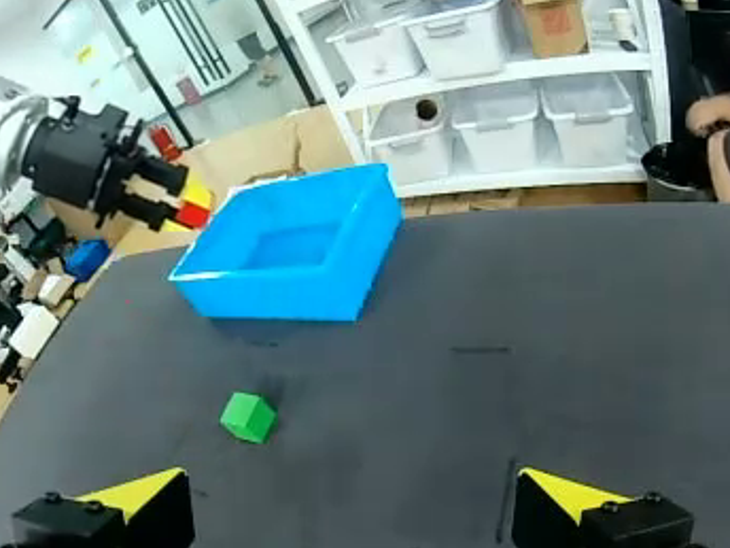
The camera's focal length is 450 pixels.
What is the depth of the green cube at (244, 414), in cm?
37.5
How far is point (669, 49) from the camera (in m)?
0.954
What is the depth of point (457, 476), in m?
0.280
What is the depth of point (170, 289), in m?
0.608
